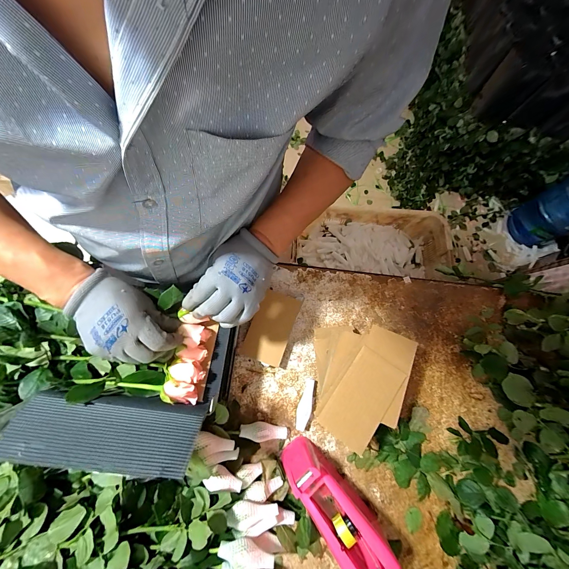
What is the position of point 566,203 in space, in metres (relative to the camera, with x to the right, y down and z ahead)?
(1.215, -0.349, 1.116)

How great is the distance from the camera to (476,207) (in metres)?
1.419

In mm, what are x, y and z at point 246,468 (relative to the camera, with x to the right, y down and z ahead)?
(-65, 316, 445)

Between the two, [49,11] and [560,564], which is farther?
[560,564]

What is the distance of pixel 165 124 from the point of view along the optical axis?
0.179m

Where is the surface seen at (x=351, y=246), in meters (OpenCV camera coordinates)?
(0.297, -0.171, 1.149)

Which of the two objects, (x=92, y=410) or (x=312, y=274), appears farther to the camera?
(x=312, y=274)

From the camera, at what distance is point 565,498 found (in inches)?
17.58

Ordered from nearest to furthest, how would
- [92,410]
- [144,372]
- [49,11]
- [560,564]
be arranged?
[49,11]
[92,410]
[144,372]
[560,564]

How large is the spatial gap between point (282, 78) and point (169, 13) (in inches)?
2.82

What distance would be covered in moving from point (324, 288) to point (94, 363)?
416 mm

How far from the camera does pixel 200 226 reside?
27.5 centimetres

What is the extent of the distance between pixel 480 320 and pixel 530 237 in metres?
1.169

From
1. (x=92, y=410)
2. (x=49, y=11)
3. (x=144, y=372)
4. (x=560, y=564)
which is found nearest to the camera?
(x=49, y=11)

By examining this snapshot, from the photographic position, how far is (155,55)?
0.129 meters

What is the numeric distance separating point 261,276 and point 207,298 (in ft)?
0.249

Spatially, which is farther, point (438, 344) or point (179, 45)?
point (438, 344)

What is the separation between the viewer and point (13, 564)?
340 mm

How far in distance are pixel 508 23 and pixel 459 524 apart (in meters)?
1.714

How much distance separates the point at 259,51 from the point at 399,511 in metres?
0.657

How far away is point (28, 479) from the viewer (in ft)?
1.174

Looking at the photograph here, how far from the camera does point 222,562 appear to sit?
380 mm

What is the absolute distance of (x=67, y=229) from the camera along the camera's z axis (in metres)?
0.270
